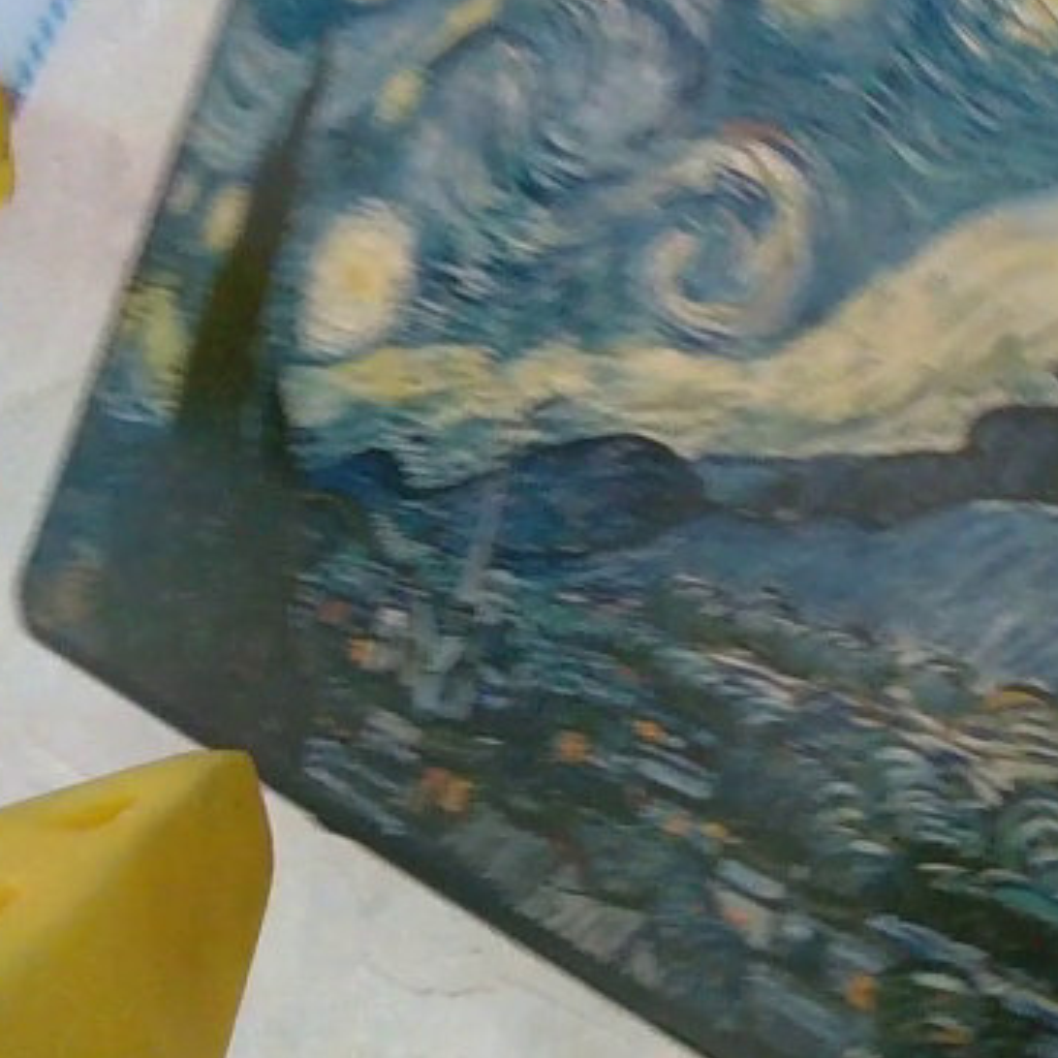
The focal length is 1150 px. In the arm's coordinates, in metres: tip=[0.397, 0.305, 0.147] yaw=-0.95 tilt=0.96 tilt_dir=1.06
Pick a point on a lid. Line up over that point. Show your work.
Lid: at (731, 402)
Spot straight below the gripper: (921, 811)
Offset right in the picture ≈ -0.023 m
Offset up in the picture ≈ 0.054 m
Picture right, in the arm's axes = (cos(yaw), sin(yaw)) = (cos(-0.95), sin(-0.95)) = (0.582, -0.813)
Picture up, in the arm's axes = (-sin(yaw), cos(yaw)) = (0.813, 0.582)
Move = offset right × picture right + offset up × picture up = -0.023 × (0.582, -0.813) + 0.054 × (0.813, 0.582) = (0.031, 0.050) m
Goal = tip + move = (0.397, 0.305) + (0.031, 0.050) = (0.428, 0.355) m
Length of the move = √(0.031² + 0.050²) = 0.059 m
Lined up already (within 0.02 m)? 0.059 ≥ 0.02, so no
